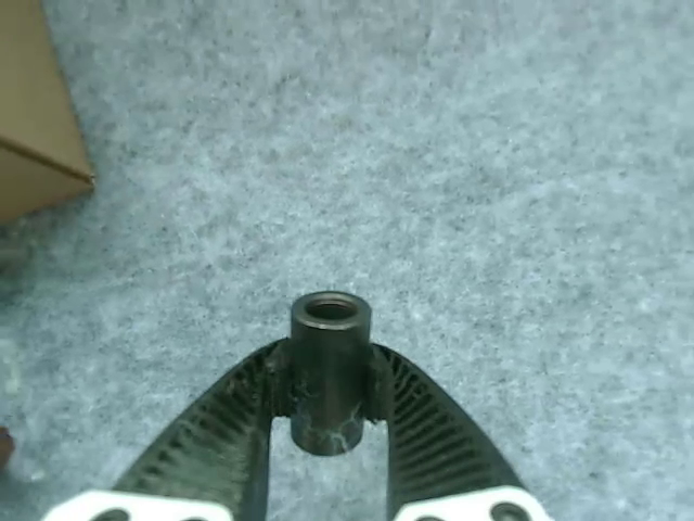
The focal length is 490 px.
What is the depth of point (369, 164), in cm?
16.9
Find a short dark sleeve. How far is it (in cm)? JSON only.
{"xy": [330, 330], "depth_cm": 10.6}
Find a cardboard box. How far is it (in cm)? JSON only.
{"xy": [31, 118], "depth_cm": 15.2}
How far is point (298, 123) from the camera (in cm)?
17.3
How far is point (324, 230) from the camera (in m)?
0.168
